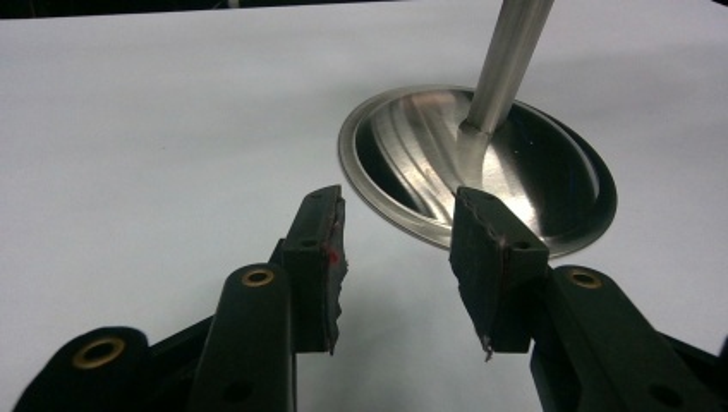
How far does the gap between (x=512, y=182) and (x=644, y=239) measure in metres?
0.064

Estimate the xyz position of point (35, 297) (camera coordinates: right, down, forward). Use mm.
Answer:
(-113, 31, 127)

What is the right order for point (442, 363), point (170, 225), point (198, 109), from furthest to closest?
1. point (198, 109)
2. point (170, 225)
3. point (442, 363)

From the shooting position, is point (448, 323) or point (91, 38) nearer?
point (448, 323)

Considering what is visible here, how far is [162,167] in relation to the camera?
17.8 cm

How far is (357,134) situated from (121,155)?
0.119 meters

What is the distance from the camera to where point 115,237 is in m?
0.147

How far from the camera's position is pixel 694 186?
20.4 cm

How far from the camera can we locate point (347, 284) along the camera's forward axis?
0.464 feet

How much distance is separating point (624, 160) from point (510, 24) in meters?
0.120

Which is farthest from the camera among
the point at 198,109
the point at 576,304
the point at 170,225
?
the point at 198,109

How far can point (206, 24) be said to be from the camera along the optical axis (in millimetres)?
302

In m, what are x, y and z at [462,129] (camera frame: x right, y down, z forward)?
(0.052, -0.040, 0.195)

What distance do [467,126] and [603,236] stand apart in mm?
82

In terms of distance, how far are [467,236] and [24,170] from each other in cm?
19.7

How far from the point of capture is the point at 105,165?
6.91 inches

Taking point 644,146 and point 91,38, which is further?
point 91,38

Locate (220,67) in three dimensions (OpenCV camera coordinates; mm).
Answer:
(-98, -95, 253)

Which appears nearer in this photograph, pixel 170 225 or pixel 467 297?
pixel 467 297

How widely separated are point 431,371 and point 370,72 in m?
0.210

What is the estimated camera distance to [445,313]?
0.447 ft

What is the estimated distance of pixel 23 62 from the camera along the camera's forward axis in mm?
234

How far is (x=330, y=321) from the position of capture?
0.078 m
